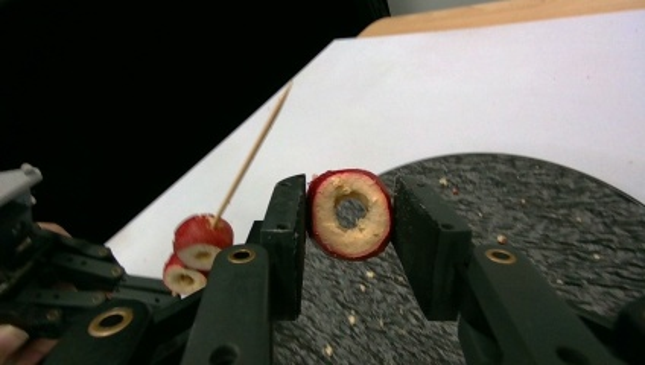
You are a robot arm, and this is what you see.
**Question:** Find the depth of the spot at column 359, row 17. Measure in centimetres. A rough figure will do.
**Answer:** 143 centimetres

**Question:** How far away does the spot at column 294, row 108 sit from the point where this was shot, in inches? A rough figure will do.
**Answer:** 18 inches

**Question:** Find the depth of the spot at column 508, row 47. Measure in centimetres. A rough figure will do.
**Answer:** 31 centimetres

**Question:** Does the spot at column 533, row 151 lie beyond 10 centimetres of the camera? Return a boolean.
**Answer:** True

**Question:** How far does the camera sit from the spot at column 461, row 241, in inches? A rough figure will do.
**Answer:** 3 inches

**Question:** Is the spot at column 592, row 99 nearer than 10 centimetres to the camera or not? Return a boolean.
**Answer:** False

